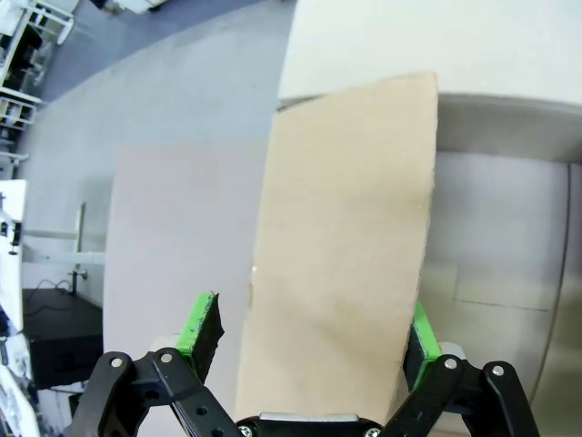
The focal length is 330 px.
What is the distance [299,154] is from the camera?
200mm

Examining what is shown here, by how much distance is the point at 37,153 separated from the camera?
2550 mm

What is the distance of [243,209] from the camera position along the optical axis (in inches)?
14.20

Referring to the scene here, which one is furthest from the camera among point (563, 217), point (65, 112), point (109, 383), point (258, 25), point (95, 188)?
point (65, 112)

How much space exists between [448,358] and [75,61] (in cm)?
354.9

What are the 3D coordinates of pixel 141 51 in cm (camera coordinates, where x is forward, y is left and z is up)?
(185.5, 101.0, 115.9)

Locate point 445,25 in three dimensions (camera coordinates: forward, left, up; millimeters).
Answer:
(167, -98, 125)

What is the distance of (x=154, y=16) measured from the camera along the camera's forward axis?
73.62 inches

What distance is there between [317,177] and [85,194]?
224.7 centimetres

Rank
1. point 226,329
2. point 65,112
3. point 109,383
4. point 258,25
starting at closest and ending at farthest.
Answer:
point 109,383
point 226,329
point 258,25
point 65,112

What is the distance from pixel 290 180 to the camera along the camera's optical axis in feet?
0.67

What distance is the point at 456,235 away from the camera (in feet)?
0.81

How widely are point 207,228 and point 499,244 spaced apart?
308mm

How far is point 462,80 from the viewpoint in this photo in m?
0.16

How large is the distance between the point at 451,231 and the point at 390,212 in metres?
0.14

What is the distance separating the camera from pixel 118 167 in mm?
490

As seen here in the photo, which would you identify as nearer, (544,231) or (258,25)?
(544,231)

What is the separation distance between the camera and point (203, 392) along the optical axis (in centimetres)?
7.8

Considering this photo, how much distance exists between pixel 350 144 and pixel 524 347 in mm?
218

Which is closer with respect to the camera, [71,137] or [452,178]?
[452,178]

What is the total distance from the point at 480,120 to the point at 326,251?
13.4cm

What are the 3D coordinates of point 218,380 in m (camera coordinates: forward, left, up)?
(0.360, 0.087, -0.188)

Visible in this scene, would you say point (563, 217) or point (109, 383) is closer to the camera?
point (109, 383)
